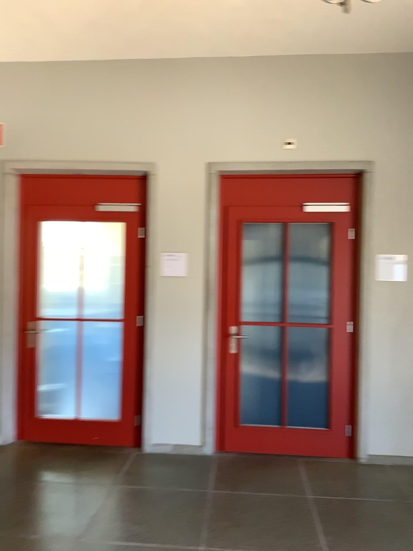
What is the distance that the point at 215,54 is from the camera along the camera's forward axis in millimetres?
3893

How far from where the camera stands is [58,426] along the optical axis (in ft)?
13.5

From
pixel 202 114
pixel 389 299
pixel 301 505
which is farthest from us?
pixel 202 114

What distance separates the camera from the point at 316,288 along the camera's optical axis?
389cm

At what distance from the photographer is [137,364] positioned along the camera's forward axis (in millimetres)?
4055

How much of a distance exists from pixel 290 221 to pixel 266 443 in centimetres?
189

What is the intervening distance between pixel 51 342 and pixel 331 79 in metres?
3.31

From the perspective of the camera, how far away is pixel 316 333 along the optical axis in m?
3.88

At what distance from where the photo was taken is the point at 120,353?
4.05m

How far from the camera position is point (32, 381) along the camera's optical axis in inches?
162

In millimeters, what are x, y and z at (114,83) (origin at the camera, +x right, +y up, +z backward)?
(-800, 1619, -4023)

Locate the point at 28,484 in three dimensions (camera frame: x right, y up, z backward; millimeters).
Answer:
(-1249, -1510, -3240)

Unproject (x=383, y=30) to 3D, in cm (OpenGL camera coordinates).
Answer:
(131, 177, -340)

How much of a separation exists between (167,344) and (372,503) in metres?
1.93

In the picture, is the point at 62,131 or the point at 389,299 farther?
the point at 62,131

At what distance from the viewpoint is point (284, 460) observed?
12.3 feet

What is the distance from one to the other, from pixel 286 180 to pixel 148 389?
85.1 inches

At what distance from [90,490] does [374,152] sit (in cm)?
337

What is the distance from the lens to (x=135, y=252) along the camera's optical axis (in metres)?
4.06

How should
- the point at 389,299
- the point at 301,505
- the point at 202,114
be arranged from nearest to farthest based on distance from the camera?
the point at 301,505 → the point at 389,299 → the point at 202,114

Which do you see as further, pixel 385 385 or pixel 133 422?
pixel 133 422

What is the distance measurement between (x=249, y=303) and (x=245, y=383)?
69cm
